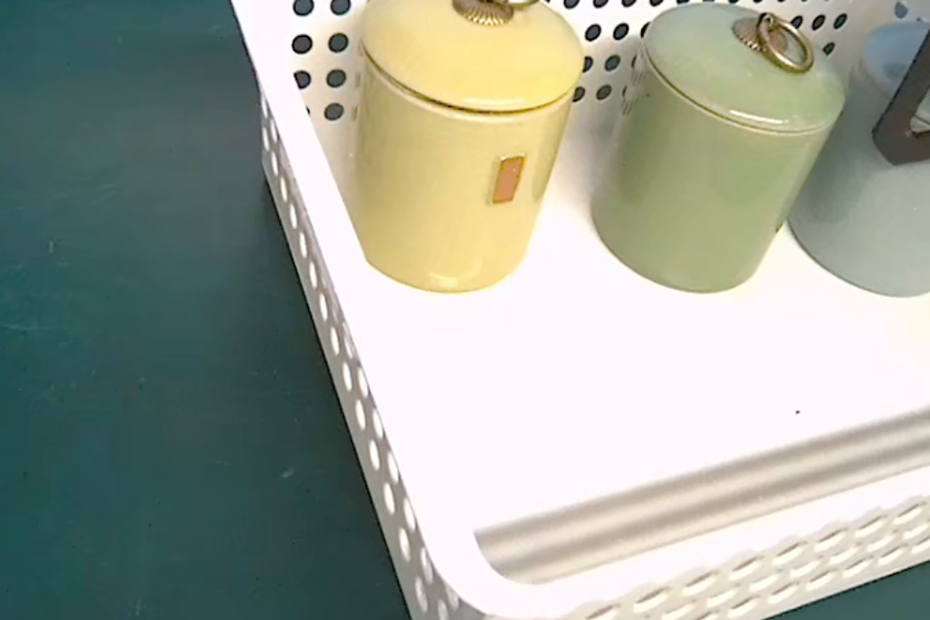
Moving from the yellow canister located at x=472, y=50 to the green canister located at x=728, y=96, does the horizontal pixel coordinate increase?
Yes

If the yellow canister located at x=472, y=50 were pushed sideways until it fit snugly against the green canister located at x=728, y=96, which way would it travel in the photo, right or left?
Right

